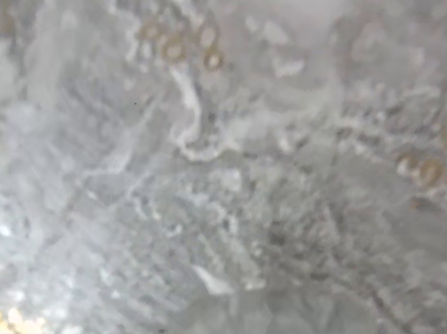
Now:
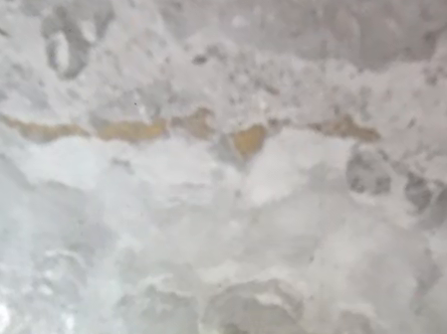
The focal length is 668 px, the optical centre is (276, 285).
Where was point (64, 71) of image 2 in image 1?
out of view
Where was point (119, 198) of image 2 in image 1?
out of view
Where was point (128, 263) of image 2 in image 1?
out of view
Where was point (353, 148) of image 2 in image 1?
out of view
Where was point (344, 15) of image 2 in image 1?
out of view
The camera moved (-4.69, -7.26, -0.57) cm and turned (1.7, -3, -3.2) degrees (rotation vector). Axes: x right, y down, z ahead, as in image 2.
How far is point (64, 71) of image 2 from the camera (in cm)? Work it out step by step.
In image 1: out of view, so can't triangulate
Estimated depth ≈ 8.4 cm
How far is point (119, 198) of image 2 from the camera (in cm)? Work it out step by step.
In image 1: out of view, so can't triangulate
Estimated depth ≈ 8.6 cm
